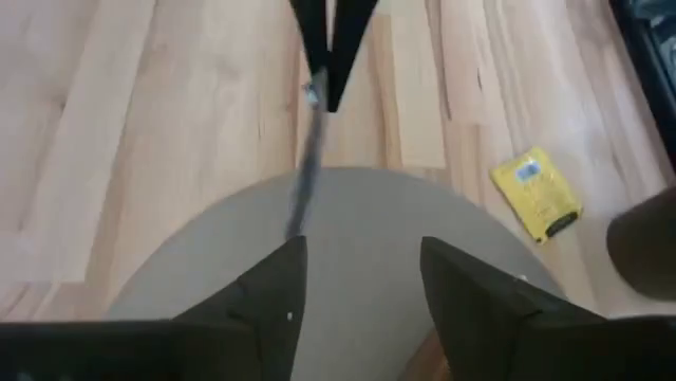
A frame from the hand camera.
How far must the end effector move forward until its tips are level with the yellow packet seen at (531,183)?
0.197 m

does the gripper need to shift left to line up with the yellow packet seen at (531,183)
no

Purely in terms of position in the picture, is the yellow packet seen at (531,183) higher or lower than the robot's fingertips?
higher

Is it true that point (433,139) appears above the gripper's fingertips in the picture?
yes

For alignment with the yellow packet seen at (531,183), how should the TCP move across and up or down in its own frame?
right by 0.167 m, down by 0.045 m

